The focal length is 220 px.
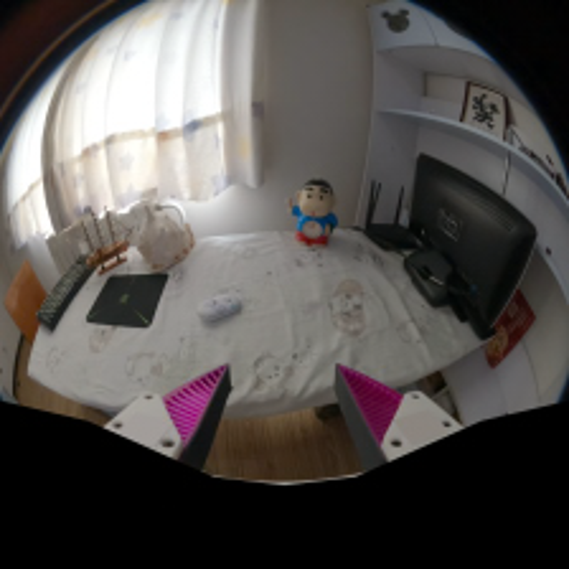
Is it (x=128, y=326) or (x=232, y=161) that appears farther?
(x=232, y=161)

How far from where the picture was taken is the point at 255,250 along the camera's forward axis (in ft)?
2.35

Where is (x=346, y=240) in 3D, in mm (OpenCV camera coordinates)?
(231, -162, 798)

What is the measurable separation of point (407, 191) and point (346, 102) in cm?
55.0

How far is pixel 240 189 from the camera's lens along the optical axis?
88.7 cm

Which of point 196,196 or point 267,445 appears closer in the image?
point 196,196

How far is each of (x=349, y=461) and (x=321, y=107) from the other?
1.68m

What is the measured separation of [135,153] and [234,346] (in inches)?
34.63

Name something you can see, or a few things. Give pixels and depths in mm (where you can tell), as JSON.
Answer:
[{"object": "black router", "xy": [392, 237], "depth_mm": 781}, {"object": "keyboard", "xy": [64, 295]}, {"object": "white patterned tablecloth", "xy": [306, 326], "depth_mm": 502}, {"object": "monitor", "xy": [473, 237]}, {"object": "small white mouse", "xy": [222, 308], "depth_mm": 496}]

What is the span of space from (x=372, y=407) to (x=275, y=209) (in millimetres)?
973

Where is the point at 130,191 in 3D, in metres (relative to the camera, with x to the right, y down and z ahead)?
(-0.672, -0.400, 0.730)

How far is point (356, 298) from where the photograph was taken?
22.65 inches

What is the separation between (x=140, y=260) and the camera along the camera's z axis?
64.6 cm

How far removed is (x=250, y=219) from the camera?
0.99 m

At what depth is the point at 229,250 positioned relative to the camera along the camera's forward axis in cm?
71.3

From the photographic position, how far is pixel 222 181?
31.01 inches

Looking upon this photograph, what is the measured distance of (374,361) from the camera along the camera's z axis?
433mm

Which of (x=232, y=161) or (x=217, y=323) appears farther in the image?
(x=232, y=161)
